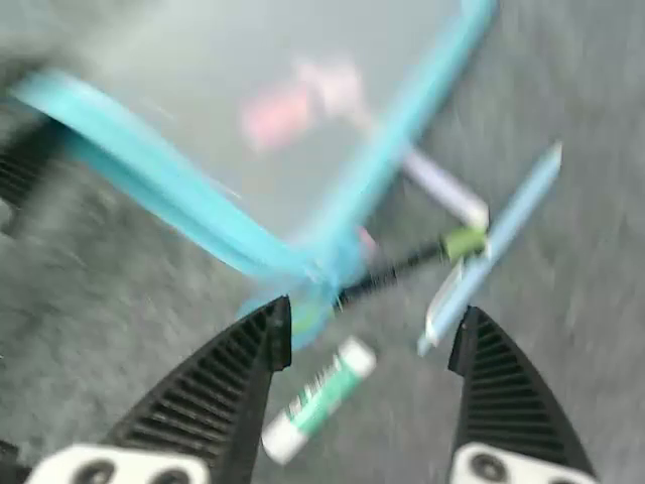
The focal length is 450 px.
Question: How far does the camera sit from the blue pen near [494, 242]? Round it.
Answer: 11 inches

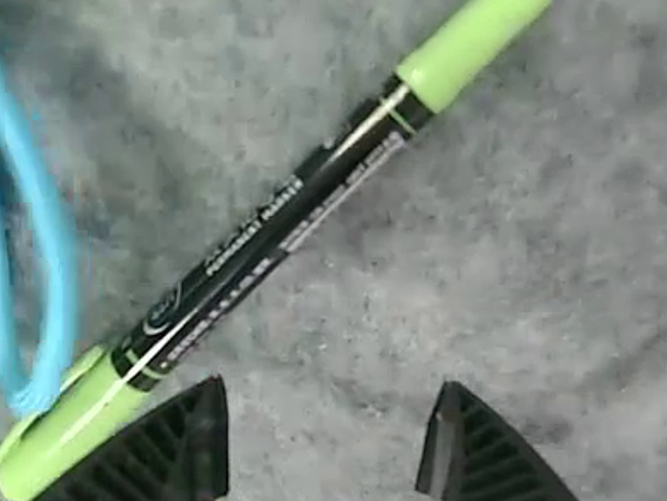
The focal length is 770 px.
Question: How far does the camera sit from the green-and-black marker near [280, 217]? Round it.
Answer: 6 inches

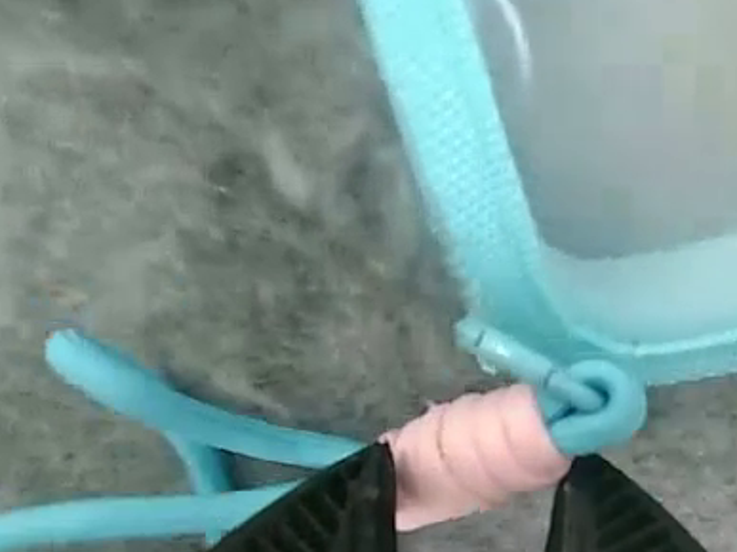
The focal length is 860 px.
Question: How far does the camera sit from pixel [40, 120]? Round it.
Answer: 5 inches

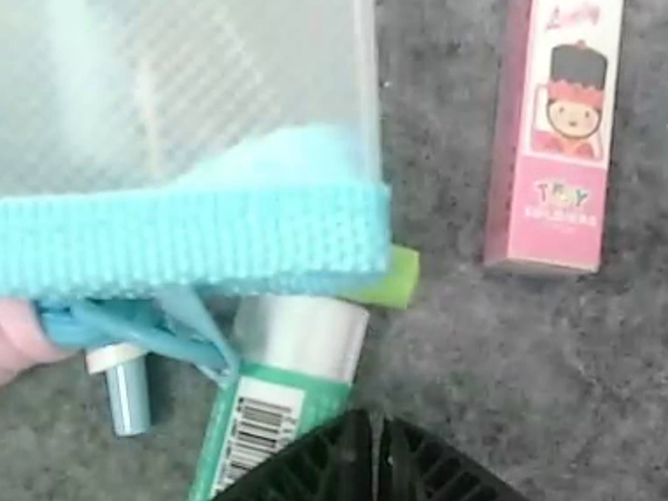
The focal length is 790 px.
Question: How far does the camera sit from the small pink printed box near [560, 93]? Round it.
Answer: 5 inches

